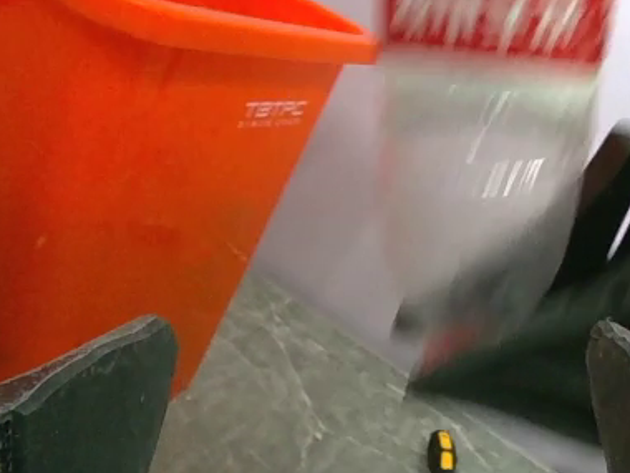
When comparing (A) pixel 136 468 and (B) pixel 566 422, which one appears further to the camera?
(B) pixel 566 422

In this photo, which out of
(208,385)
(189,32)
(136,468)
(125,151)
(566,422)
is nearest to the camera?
(136,468)

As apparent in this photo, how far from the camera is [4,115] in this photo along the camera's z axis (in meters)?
0.45

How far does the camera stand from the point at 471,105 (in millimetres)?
195

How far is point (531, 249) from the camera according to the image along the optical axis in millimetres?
225

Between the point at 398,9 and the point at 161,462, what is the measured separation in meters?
0.53

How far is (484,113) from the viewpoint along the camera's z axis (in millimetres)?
196

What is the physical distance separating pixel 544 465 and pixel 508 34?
0.76 metres

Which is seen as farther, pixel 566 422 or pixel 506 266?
pixel 566 422

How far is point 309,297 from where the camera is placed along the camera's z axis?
1010 millimetres

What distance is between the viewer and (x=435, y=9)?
0.603ft

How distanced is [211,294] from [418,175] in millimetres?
451

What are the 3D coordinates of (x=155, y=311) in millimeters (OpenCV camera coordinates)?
(-121, 58, 574)

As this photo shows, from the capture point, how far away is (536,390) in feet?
0.80

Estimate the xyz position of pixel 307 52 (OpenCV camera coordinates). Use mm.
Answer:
(-3, -126, 496)

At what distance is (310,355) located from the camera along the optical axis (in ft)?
2.79

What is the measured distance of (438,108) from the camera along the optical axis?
0.20m

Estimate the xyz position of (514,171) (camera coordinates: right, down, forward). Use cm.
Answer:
(5.9, -1.9, 20.6)

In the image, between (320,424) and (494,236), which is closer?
(494,236)

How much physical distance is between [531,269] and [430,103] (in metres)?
0.07

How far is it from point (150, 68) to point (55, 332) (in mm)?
198

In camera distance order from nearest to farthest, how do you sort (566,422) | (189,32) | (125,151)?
(566,422) < (189,32) < (125,151)

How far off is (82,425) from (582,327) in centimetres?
16.9
